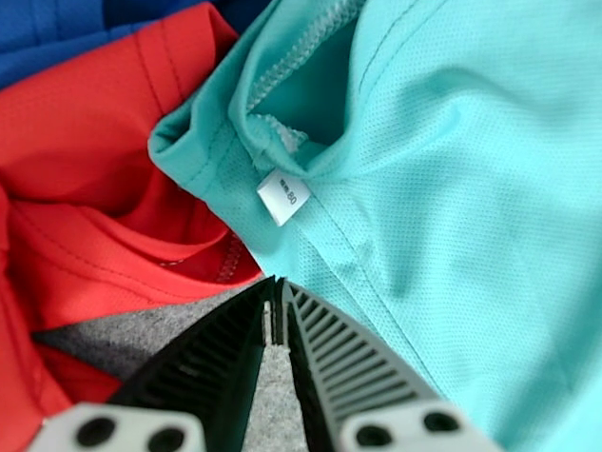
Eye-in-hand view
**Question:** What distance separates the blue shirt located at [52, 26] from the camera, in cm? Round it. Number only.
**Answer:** 10

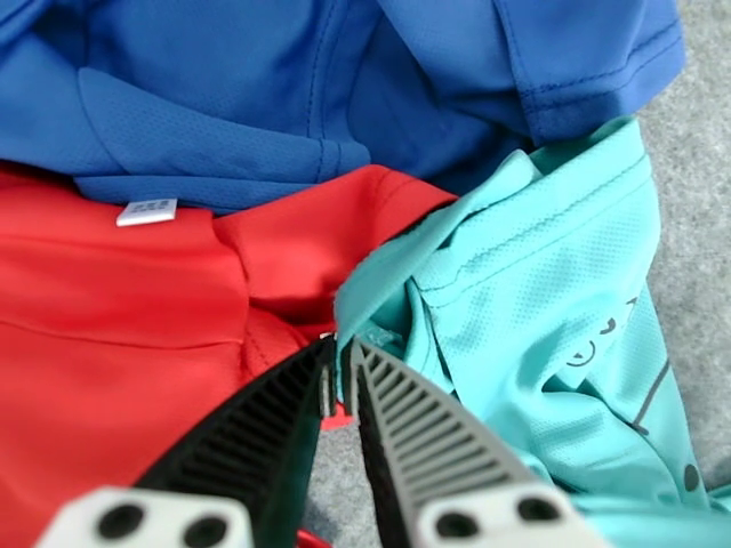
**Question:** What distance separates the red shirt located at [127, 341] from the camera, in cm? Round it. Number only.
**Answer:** 13

